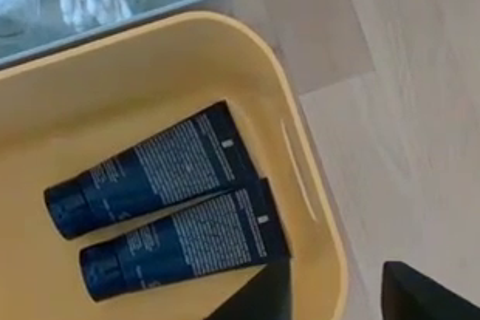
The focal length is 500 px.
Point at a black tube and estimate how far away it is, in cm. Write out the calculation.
Position in the image: (189, 163)
Opposite edges: (54, 223), (240, 139)
Apparent size = √((240 - 54)² + (223 - 139)²) = 204 px
Physical size ≈ 10.2 cm
Distance from the camera = focal length · physical size / apparent size = 500 · 10.2 / 204 = 25.0 cm
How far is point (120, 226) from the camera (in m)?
0.260
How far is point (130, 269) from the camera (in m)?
0.246
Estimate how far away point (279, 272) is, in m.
0.097
